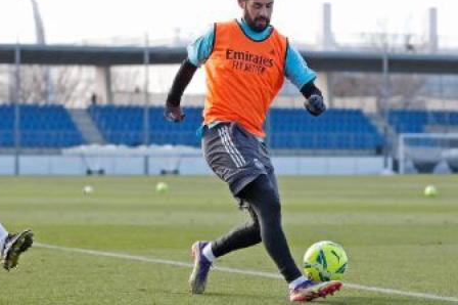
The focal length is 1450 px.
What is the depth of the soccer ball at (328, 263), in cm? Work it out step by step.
Edge pixels: (302, 260), (348, 260)
Actual size ≈ 29.9 cm
Apparent size = 348 − 302 = 46 px
Distance from the camera = focal length × actual size / apparent size = 1450 × 29.9 / 46 = 942.5 cm
